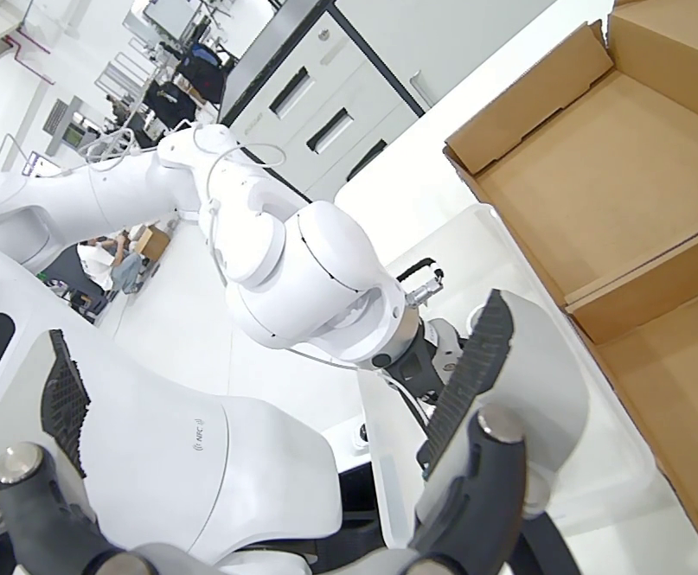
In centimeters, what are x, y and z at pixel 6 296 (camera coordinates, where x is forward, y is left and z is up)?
(32.4, 30.5, -0.7)

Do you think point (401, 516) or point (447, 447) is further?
point (401, 516)

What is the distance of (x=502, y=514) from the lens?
0.225ft

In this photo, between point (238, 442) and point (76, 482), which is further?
point (238, 442)

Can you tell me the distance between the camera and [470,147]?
590 millimetres

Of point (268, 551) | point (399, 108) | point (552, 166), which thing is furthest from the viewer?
point (399, 108)

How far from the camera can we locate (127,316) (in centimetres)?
411.2

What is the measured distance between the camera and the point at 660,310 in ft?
1.261

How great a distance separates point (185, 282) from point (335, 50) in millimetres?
3008

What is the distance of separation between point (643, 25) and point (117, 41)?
240.41 inches

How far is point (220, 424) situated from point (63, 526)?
1.457ft

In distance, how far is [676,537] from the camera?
309 millimetres

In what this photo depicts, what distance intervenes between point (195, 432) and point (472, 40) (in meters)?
0.983

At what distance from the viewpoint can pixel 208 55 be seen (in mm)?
3397

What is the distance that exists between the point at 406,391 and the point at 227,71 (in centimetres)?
379.6

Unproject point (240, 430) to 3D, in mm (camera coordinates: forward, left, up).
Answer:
(479, 135, -173)

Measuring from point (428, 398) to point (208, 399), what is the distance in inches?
11.74

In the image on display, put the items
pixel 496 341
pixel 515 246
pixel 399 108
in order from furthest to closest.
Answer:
pixel 399 108 > pixel 515 246 > pixel 496 341

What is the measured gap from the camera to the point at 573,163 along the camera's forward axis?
52.8 cm

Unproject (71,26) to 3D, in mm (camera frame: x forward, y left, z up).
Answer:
(4737, 3450, 3276)

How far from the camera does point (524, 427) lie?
8.2 centimetres

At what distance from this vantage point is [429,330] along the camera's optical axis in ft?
1.205

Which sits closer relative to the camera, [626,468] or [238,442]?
[626,468]
